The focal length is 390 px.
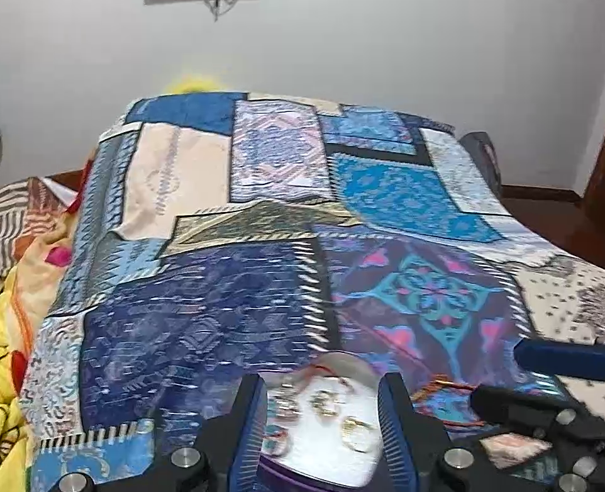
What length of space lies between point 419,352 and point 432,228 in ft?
1.02

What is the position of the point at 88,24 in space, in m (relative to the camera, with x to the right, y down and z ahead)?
(-0.776, -0.824, 1.078)

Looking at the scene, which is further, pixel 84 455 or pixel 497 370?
pixel 497 370

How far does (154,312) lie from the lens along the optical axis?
0.956 feet

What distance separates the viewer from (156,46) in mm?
1199

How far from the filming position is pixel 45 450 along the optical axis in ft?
0.76

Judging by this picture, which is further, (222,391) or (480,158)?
(480,158)

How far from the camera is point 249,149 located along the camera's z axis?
2.224 feet

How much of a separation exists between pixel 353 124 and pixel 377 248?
1.545 ft

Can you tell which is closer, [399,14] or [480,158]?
[399,14]

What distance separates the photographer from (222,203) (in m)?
0.56

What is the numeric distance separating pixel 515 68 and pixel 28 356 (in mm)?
1925

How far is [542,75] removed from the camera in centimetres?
147.7

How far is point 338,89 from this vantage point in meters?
1.43

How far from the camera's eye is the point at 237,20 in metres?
1.21

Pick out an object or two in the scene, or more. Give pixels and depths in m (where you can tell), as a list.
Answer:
- heart-shaped box [322,452]: 0.193 m
- loose red cord [445,382]
- patchwork bedspread [209,310]: 0.299 m

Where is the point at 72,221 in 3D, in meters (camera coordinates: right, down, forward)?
(-0.398, -0.053, 0.586)

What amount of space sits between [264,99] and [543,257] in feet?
2.03
